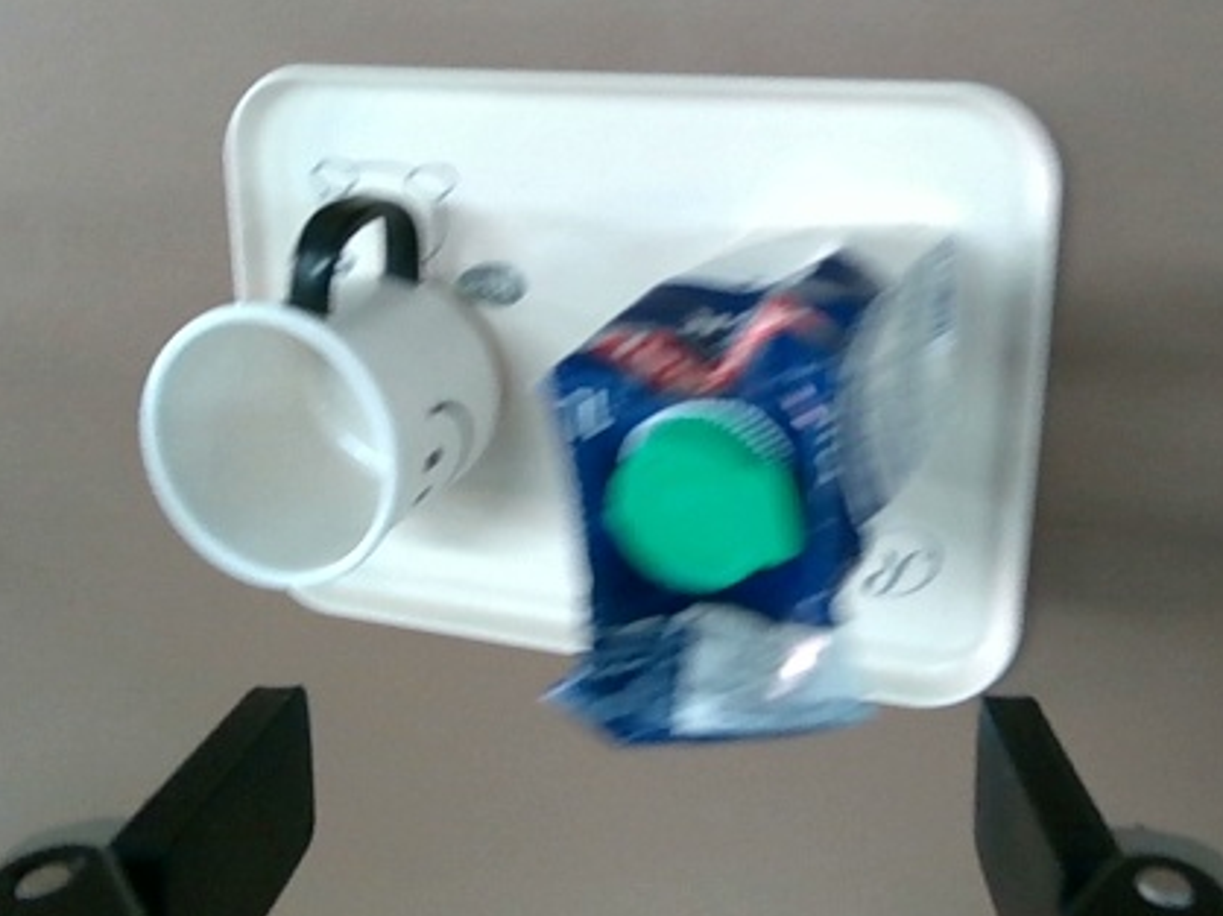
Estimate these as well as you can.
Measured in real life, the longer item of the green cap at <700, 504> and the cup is the cup.
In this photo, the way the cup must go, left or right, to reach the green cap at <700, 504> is right.
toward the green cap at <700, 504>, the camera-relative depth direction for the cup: closer
